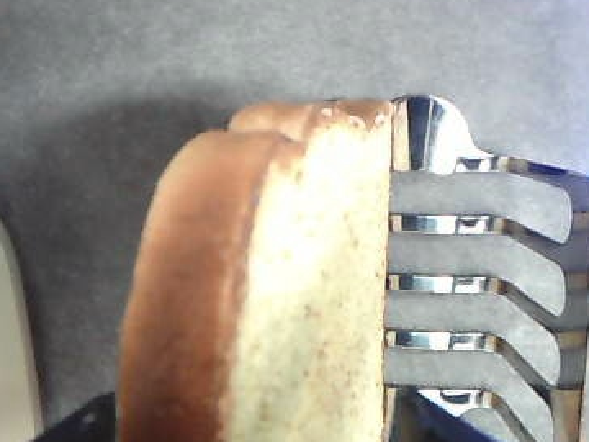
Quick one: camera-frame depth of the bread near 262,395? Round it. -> 11 cm
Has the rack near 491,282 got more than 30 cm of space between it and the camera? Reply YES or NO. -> NO
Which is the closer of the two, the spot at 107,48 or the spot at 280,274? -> the spot at 280,274
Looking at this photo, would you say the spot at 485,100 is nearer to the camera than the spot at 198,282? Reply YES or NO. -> NO
